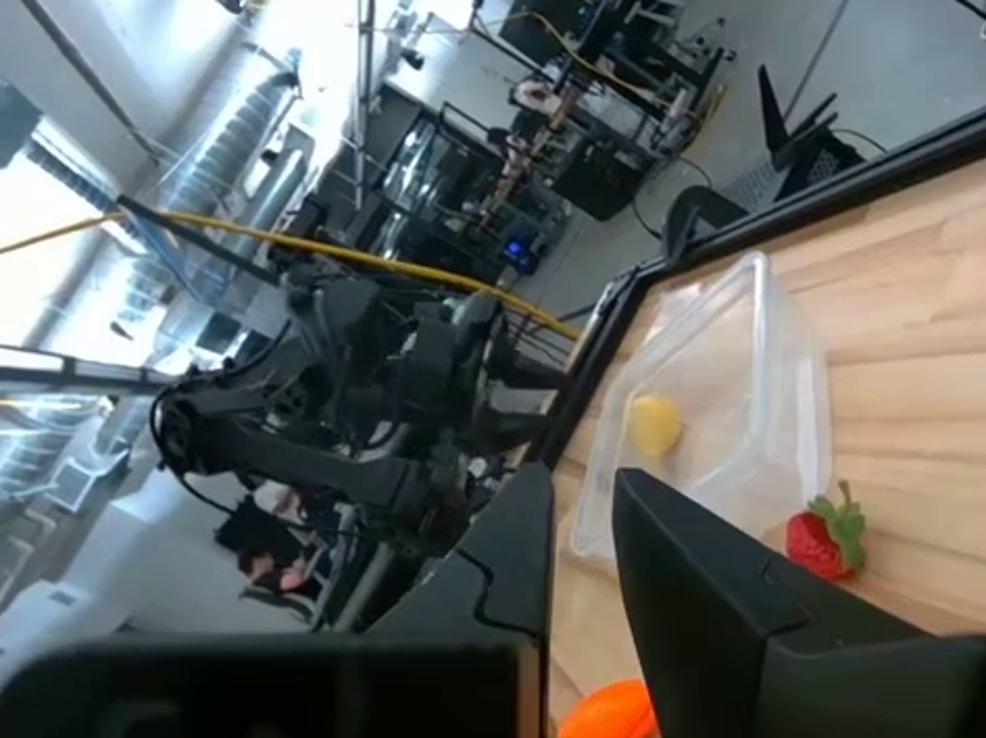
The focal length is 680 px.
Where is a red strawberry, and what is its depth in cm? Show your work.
Pixel: (826, 530)
Edge pixels: (810, 505), (845, 575)
Span in the image = √((845 − 810)² + (575 − 505)²) = 78 px
Real span ≈ 3.4 cm
Depth = focal length × real span / span in the image = 680 × 3.4 / 78 = 29.6 cm
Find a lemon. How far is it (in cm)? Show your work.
Pixel: (655, 413)
Edge pixels: (655, 395), (655, 457)
Span in the image = 457 − 395 = 62 px
Real span ≈ 4.8 cm
Depth = focal length × real span / span in the image = 680 × 4.8 / 62 = 52.6 cm
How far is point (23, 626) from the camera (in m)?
3.826
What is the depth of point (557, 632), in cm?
54.5
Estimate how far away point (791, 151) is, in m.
1.028
